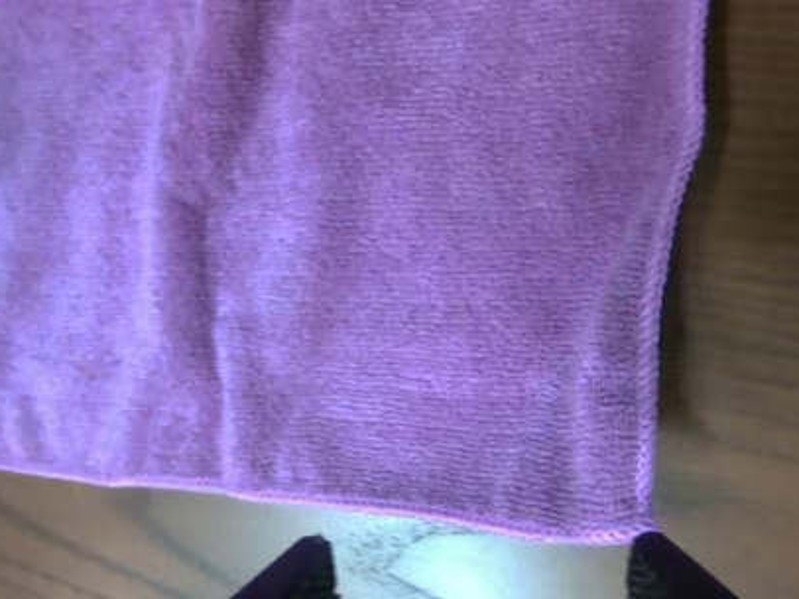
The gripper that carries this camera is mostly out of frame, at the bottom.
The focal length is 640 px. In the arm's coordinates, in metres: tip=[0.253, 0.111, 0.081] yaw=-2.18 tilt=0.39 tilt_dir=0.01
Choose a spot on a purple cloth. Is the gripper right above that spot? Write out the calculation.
Purple cloth: pixel (278, 223)
Spot straight below the gripper: (539, 454)
Error right in the image ≈ -0.080 m
Error up in the image ≈ 0.061 m
Image right, in the arm's axes = (cos(yaw), sin(yaw)) = (cos(-2.18), sin(-2.18)) = (-0.572, -0.820)
Image up, in the arm's axes = (-sin(yaw), cos(yaw)) = (0.820, -0.572)
Move = error right * image right + error up * image up = -0.080 * (-0.572, -0.820) + 0.061 * (0.820, -0.572) = (0.096, 0.031) m
New position = tip + move = (0.253, 0.111) + (0.096, 0.031) = (0.349, 0.142) m
Distance to move = sqrt(0.096^2 + 0.031^2) = 0.101 m
Lined up (within 0.02 m)? 0.101 >= 0.02, so no
